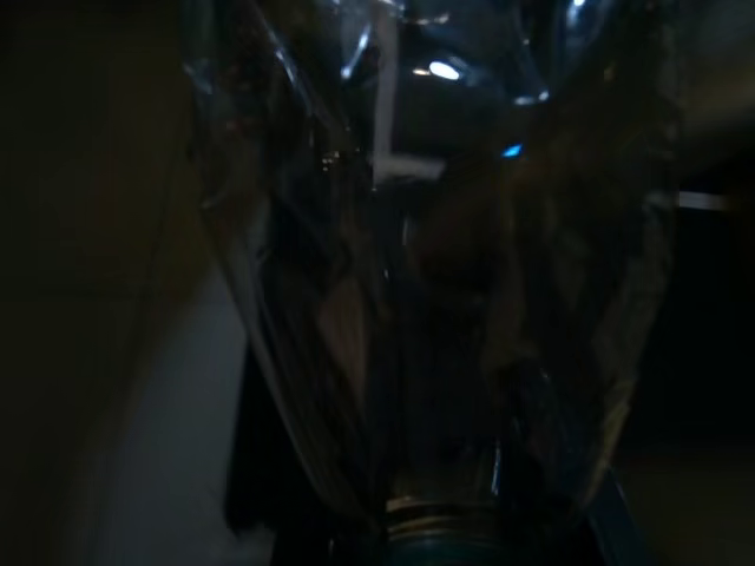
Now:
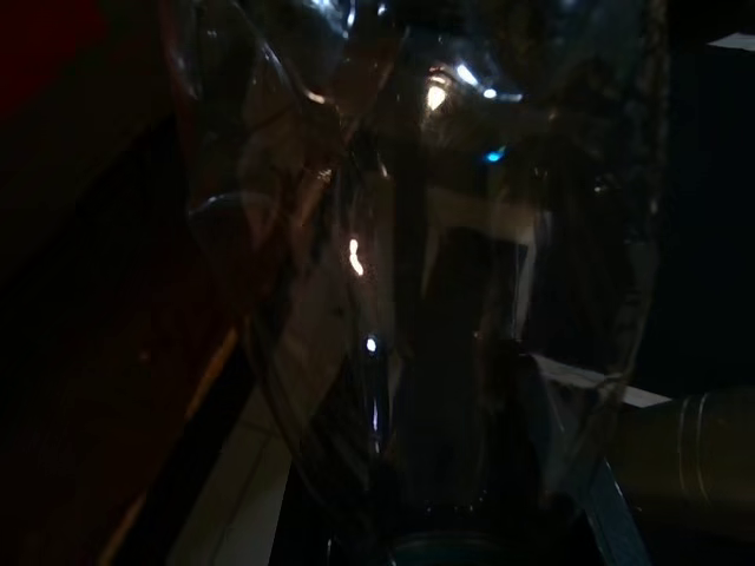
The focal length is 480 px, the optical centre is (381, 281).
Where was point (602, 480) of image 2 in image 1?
on the gripper
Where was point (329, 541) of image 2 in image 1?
on the gripper
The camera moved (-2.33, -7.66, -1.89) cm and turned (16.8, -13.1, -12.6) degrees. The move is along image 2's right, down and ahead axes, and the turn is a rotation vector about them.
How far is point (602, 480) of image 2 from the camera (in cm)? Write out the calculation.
Match in image 1: it moves with the camera, so can't triangulate
Depth by eye ≈ 6.7 cm
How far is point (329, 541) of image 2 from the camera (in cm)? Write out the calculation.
Match in image 1: it moves with the camera, so can't triangulate
Depth by eye ≈ 7.0 cm
